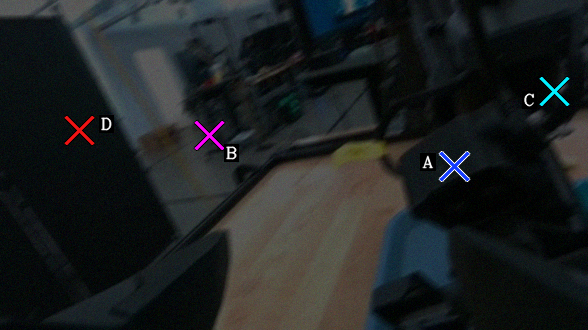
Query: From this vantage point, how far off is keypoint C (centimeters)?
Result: approx. 17.9 cm
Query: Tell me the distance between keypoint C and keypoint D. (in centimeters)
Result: approx. 245.0 cm
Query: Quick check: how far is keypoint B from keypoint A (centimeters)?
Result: approx. 499.1 cm
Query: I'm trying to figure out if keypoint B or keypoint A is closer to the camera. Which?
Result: keypoint A
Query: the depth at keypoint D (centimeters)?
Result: approx. 215.3 cm
